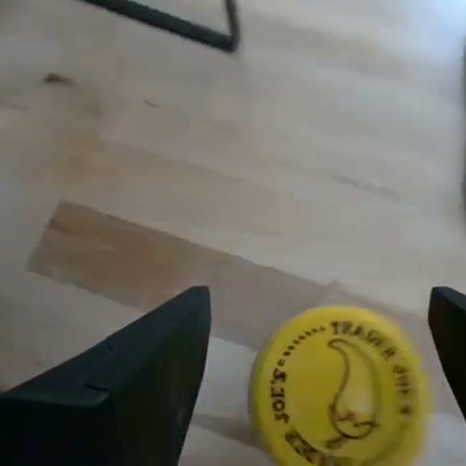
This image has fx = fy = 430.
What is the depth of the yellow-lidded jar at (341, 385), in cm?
11.6
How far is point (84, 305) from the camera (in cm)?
22.7
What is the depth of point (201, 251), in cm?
23.5
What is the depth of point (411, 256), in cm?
23.4
